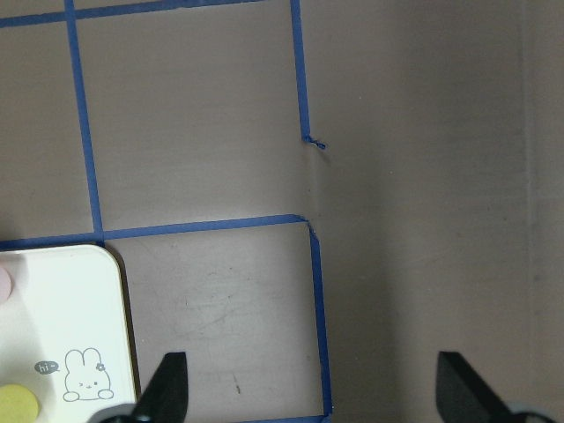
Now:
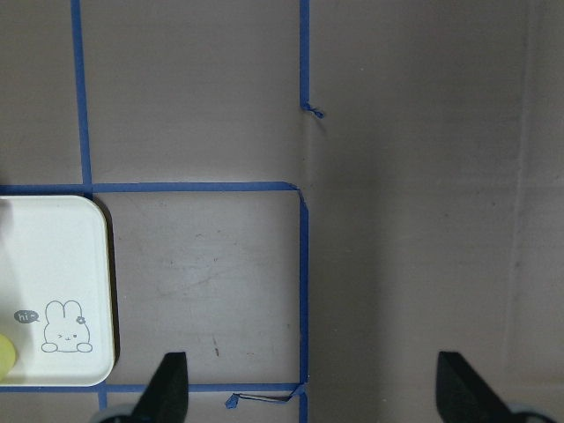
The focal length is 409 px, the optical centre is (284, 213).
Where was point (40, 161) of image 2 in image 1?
[52, 213]
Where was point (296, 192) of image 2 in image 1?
[305, 223]
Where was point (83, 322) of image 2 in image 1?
[102, 368]
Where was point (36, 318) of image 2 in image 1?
[56, 368]
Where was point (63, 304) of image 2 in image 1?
[82, 352]
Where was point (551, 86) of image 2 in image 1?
[551, 97]
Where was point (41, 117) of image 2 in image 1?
[50, 170]
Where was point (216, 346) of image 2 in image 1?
[237, 384]
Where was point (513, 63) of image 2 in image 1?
[511, 78]
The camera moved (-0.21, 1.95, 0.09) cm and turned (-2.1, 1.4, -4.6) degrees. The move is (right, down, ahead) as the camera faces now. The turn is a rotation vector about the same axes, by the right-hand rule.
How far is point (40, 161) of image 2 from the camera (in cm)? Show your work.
In image 1: (52, 213)
Lens distortion: small
With the camera's turn undone = (52, 213) rotated by (2.1, -1.4, 4.6) degrees = (40, 179)
Disparity in y = 179 - 161 = 18 px
Pixels from centre = 179 - 213 = -34 px
Depth = (focal length × move down - pixels from centre × move ahead) / disparity = (409 × 1.95 - (-34) × 0.09) / 18 = (797.55 - (-3.06)) / 18 = 800.61 / 18 = 44.5 cm
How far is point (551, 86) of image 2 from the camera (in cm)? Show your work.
In image 1: (551, 97)
Lens distortion: small
With the camera's turn undone = (551, 97) rotated by (2.1, -1.4, 4.6) degrees = (548, 104)
Disparity in y = 104 - 86 = 18 px
Pixels from centre = 104 - 213 = -109 px
Depth = (focal length × move down - pixels from centre × move ahead) / disparity = (409 × 1.95 - (-109) × 0.09) / 18 = (797.55 - (-9.81)) / 18 = 807.36 / 18 = 44.9 cm
